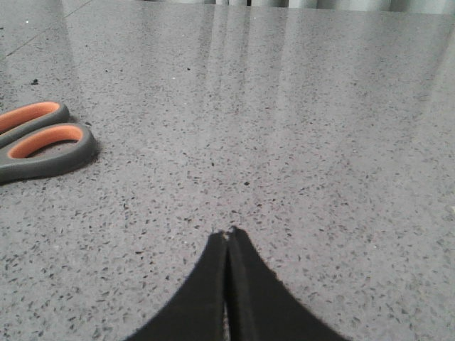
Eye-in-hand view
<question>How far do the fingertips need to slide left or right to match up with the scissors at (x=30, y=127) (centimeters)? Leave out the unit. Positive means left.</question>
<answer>12.7</answer>
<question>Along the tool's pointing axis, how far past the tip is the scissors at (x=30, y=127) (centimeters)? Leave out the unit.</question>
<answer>12.3</answer>
